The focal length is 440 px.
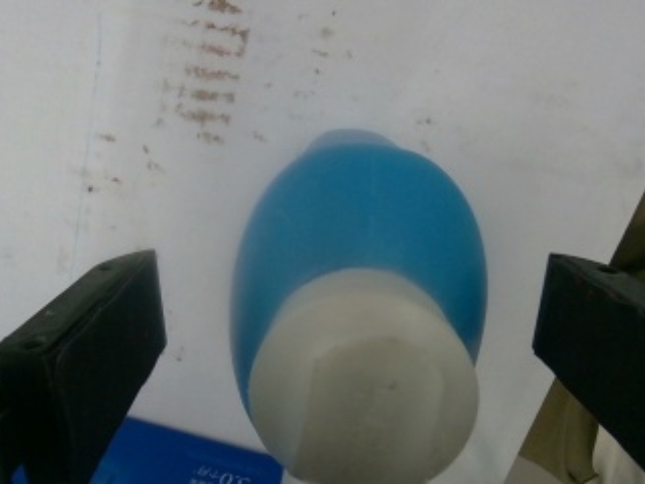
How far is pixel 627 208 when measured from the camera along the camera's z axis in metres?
0.239

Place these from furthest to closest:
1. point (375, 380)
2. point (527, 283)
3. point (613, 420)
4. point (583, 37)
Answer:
point (527, 283)
point (583, 37)
point (613, 420)
point (375, 380)

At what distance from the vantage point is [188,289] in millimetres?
261

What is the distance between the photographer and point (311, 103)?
0.769ft

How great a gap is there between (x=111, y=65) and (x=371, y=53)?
0.140 meters

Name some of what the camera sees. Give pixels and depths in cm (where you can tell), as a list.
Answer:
- blue bottle (361,251)
- white cap (361,394): 5.3 cm

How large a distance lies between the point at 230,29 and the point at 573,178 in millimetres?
198

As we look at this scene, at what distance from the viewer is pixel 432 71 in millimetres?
228

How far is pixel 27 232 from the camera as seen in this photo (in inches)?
10.11

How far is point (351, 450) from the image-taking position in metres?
0.056

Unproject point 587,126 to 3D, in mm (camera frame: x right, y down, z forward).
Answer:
(137, -60, 231)

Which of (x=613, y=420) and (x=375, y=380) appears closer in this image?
(x=375, y=380)

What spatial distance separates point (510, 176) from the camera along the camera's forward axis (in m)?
0.239

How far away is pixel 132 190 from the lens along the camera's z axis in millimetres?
248

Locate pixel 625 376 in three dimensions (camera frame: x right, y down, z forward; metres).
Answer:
(0.051, 0.022, 0.075)

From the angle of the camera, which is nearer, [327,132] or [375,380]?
[375,380]

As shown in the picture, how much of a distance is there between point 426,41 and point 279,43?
0.076 metres

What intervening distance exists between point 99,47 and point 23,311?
170 mm
